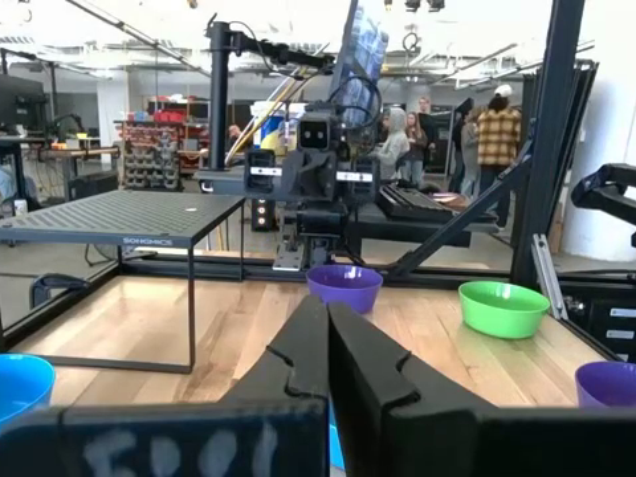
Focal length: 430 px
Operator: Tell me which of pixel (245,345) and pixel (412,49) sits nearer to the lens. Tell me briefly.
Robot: Pixel (245,345) is closer to the camera.
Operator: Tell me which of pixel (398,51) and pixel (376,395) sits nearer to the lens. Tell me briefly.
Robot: Pixel (376,395) is closer to the camera.
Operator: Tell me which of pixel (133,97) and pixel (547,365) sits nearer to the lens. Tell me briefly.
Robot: Pixel (547,365) is closer to the camera.
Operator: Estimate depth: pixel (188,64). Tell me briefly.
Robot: Depth: 3.9 m.
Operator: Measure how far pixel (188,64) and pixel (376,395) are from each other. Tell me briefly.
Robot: approx 4.4 m
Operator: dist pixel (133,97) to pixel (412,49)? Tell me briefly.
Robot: Close to 2.7 m.
